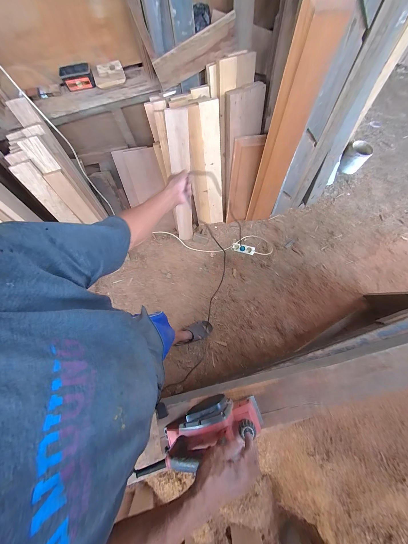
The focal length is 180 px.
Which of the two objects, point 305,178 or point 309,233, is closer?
point 305,178

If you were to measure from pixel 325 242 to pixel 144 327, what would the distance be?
146.5cm

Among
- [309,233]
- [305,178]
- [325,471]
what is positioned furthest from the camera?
[309,233]

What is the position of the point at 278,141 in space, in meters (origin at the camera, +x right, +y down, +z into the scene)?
(0.411, -0.724, 1.025)

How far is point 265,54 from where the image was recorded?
96.6 centimetres

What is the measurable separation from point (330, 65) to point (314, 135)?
282 millimetres

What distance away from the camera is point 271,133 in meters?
1.00

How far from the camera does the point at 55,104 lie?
2.872 feet

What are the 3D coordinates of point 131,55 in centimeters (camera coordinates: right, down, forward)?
(-35.3, -104.8, 89.5)

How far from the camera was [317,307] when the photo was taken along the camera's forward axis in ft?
4.24

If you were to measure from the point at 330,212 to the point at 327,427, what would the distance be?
1445 mm

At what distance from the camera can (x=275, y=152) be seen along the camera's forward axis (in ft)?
3.51

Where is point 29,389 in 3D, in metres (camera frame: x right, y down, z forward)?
(-0.161, 0.108, 0.170)

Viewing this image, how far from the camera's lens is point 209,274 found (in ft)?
4.54

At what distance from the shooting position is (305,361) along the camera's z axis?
62.5 centimetres

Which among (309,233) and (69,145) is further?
(309,233)

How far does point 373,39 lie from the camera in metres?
0.75

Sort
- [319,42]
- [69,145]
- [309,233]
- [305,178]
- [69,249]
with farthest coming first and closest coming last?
1. [309,233]
2. [305,178]
3. [69,145]
4. [319,42]
5. [69,249]

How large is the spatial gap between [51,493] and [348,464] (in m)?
0.91

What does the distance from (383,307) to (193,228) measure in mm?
1287

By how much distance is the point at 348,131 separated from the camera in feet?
3.59

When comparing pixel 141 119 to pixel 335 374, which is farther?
pixel 141 119

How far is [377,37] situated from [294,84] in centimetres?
33.0
